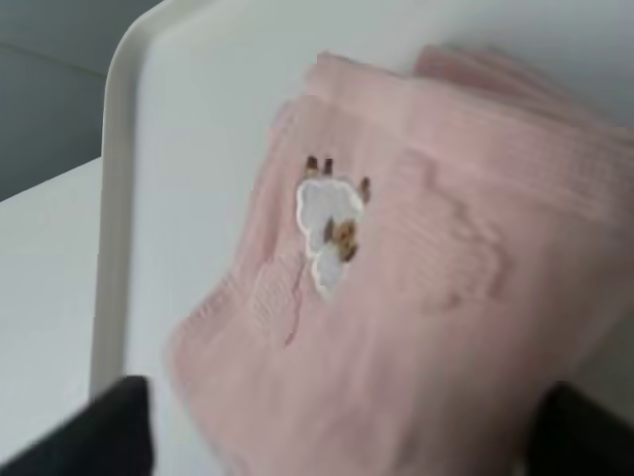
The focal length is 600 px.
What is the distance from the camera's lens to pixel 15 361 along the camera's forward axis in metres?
0.36

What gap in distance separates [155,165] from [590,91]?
0.590ft

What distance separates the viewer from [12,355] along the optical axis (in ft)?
1.18

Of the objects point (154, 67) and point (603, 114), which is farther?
point (154, 67)

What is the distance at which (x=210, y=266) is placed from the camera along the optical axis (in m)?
0.23

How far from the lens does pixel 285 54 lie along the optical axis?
21.2 centimetres

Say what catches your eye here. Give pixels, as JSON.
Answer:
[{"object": "pink towel", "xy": [415, 298]}]

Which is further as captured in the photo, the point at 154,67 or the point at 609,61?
the point at 154,67

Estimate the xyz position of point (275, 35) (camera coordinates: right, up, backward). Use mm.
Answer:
(-16, 73, -216)

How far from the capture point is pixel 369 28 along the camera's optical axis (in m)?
0.19

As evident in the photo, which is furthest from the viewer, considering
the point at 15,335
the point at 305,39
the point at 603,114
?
the point at 15,335

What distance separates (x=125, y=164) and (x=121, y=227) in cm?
2.9

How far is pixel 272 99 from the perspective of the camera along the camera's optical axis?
0.705ft

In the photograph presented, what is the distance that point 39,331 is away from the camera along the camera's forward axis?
0.34 metres

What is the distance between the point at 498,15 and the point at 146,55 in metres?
0.17

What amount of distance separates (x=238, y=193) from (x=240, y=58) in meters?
0.05

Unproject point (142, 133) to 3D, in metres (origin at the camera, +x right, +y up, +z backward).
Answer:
(-0.079, 0.047, -0.271)

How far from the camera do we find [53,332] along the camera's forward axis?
328 mm
